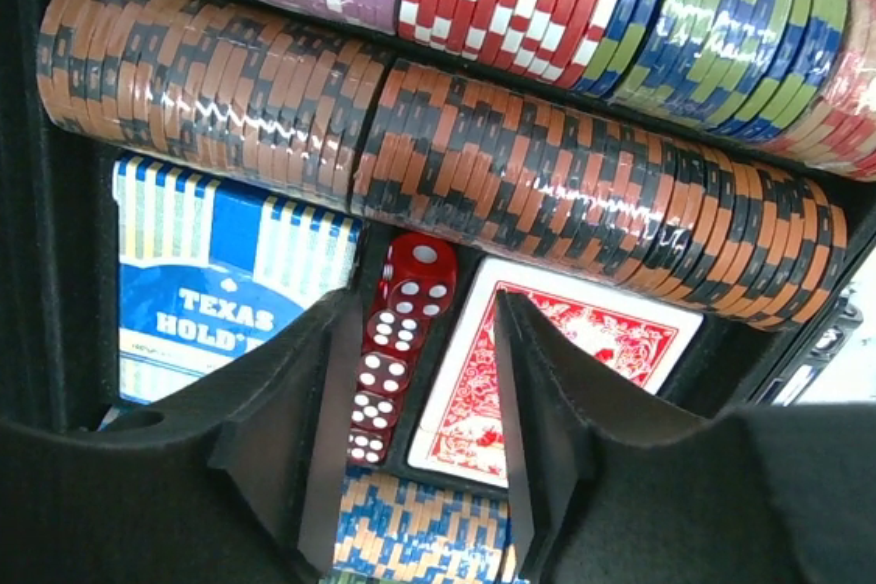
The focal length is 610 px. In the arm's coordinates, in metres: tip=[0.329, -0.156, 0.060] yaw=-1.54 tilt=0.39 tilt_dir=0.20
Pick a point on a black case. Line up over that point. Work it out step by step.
Black case: at (33, 211)
Going straight down, the gripper lands at: (434, 264)
Error right in the picture ≈ -0.100 m
Error up in the picture ≈ 0.019 m
Picture right, in the arm's axes = (cos(yaw), sin(yaw)) = (cos(-1.54), sin(-1.54)) = (0.031, -1.000)
Picture up, in the arm's axes = (-sin(yaw), cos(yaw)) = (1.000, 0.031)
Move = error right · picture right + error up · picture up = -0.100 · (0.031, -1.000) + 0.019 · (1.000, 0.031) = (0.016, 0.101) m
Target = tip + move = (0.329, -0.156) + (0.016, 0.101) = (0.345, -0.055) m
Length of the move = √(0.016² + 0.101²) = 0.102 m
Lined up to begin with (within 0.02 m)? 0.102 ≥ 0.02, so no
